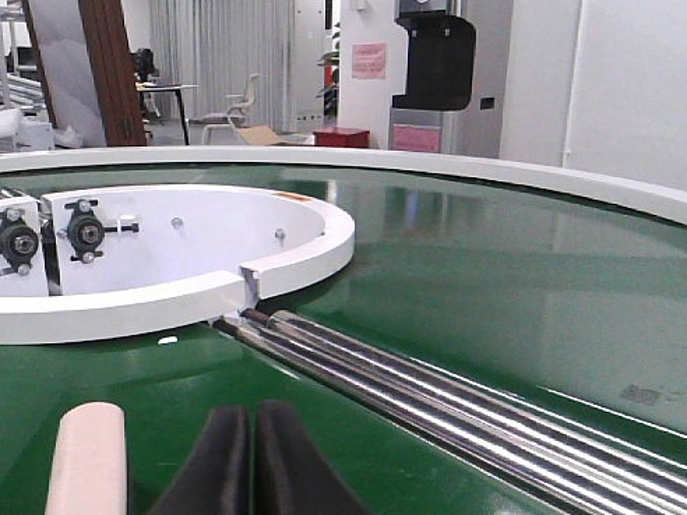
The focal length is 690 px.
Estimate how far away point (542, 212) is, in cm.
111.9
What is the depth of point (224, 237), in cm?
114.2
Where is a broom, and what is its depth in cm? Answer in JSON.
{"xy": [85, 500], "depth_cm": 32.6}
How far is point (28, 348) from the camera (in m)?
0.625
